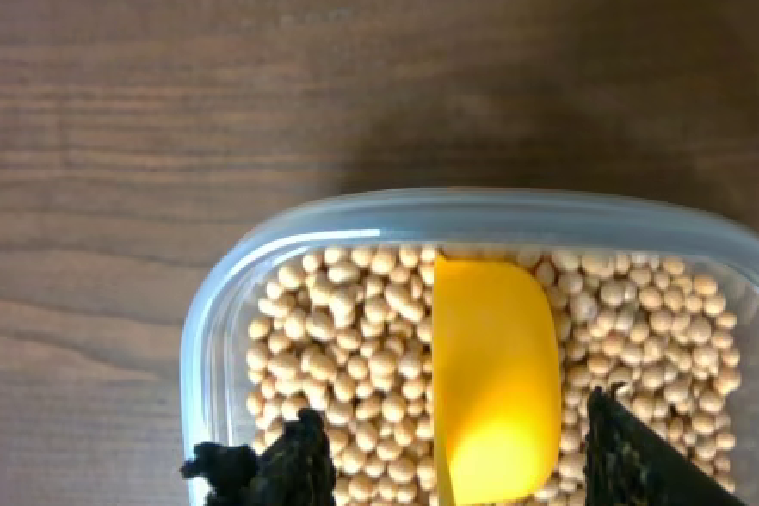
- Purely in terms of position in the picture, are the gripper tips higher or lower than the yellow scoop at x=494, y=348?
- Lower
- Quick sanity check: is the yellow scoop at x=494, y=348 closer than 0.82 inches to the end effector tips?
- No
